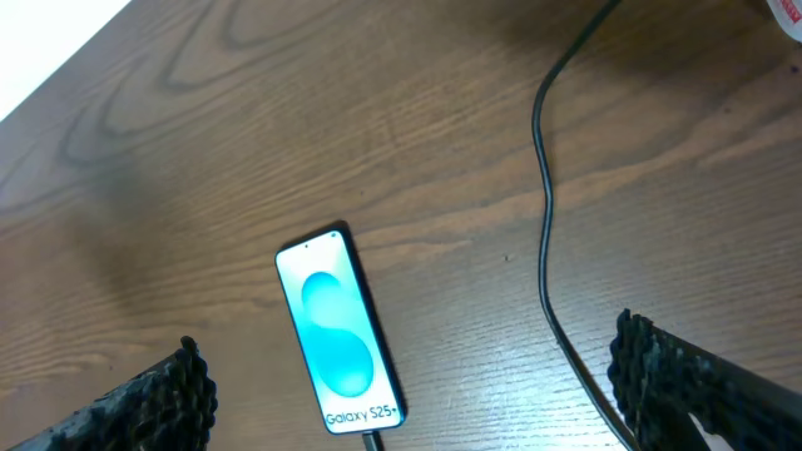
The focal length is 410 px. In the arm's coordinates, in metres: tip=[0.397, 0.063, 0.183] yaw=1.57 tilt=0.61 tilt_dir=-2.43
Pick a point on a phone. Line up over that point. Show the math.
Phone: pixel (343, 348)
Spot straight below the gripper: (519, 281)
Error right in the image: about -0.133 m
Error up in the image: about -0.060 m
Image right, in the arm's axes = (cos(yaw), sin(yaw)) = (cos(1.57), sin(1.57)) = (0.001, 1.000)
Image up, in the arm's axes = (-sin(yaw), cos(yaw)) = (-1.000, 0.001)
Move = error right * image right + error up * image up = -0.133 * (0.001, 1.000) + (-0.060) * (-1.000, 0.001) = (0.060, -0.133) m
New position = tip + move = (0.397, 0.063) + (0.060, -0.133) = (0.457, -0.070) m
Distance to move = sqrt(0.060^2 + (-0.133)^2) = 0.146 m
Already lined up (within 0.02 m)? 0.146 >= 0.02, so no
